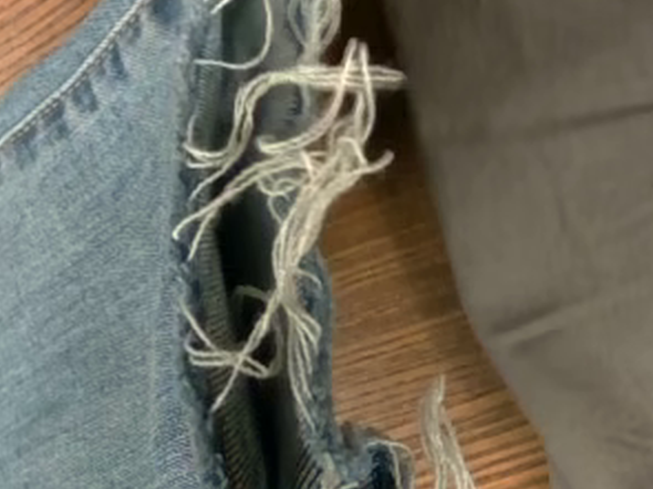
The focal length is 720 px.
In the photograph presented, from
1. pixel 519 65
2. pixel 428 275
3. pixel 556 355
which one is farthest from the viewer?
pixel 428 275

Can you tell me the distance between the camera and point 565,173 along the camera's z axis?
0.16 m

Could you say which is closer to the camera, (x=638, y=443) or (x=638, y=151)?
(x=638, y=151)

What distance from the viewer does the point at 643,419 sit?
174 millimetres

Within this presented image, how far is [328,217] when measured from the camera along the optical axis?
7.59 inches

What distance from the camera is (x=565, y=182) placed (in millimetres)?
157

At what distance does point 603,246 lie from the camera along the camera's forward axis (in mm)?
161

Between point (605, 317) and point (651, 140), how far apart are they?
41mm

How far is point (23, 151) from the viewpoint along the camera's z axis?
0.645 feet

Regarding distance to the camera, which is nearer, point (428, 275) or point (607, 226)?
point (607, 226)

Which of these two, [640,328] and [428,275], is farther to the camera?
[428,275]

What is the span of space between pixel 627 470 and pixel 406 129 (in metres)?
0.10

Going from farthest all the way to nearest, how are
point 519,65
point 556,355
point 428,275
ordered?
1. point 428,275
2. point 556,355
3. point 519,65

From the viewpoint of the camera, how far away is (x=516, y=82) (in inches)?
5.94

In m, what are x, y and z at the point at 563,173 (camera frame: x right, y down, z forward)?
(0.050, -0.015, 0.156)

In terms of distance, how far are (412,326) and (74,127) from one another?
0.10m

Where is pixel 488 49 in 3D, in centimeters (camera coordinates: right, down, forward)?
(3.2, -3.9, 15.0)

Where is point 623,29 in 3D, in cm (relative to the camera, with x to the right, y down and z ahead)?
(5.6, -4.1, 14.3)

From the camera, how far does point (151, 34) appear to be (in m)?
0.17

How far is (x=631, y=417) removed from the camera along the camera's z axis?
17.4cm

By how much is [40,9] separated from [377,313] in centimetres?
12.2

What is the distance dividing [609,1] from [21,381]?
179mm

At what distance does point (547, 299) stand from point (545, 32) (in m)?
0.06
